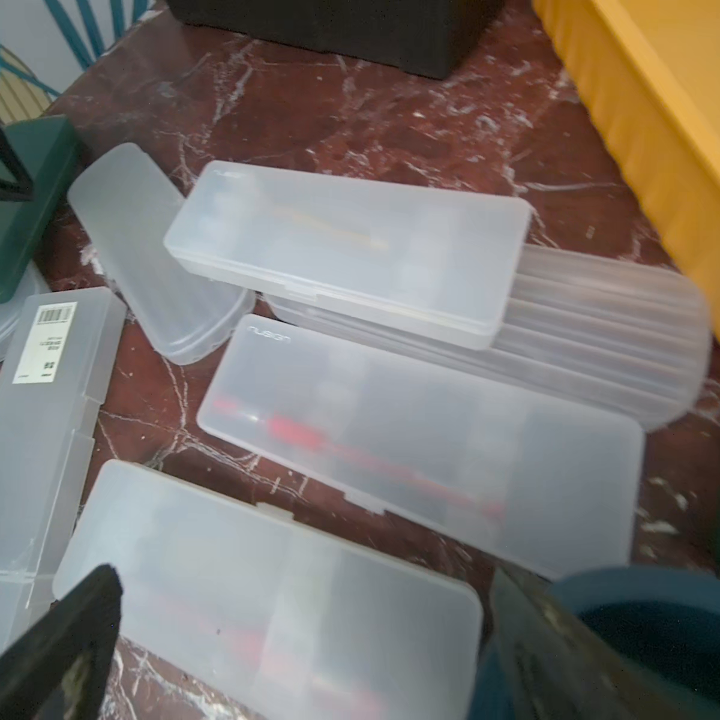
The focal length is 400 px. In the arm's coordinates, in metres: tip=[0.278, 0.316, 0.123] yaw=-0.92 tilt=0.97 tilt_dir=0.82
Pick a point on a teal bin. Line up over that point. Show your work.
Teal bin: at (702, 601)
Where the gripper would land: (355, 584)
Gap right in the image ~ 0.098 m
Gap up in the image ~ -0.003 m
Image right, in the arm's axes = (cos(yaw), sin(yaw)) = (cos(-0.92), sin(-0.92)) = (0.606, -0.796)
Image up, in the arm's axes = (-sin(yaw), cos(yaw)) = (0.796, 0.606)
Move = gap right * image right + gap up * image up = 0.098 * (0.606, -0.796) + (-0.003) * (0.796, 0.606) = (0.057, -0.080) m
Target = tip + move = (0.278, 0.316) + (0.057, -0.080) = (0.335, 0.236) m
Distance to move = sqrt(0.057**2 + (-0.080)**2) = 0.098 m
Lined up already (within 0.02 m)? 0.098 >= 0.02, so no
